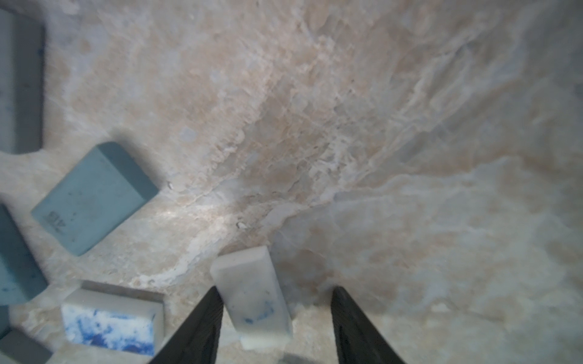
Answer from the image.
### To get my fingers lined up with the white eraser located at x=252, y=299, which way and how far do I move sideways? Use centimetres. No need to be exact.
Left 1 cm.

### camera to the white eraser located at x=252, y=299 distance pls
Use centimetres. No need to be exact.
9 cm.

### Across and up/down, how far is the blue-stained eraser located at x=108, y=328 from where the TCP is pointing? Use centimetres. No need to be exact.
Left 8 cm, down 1 cm.

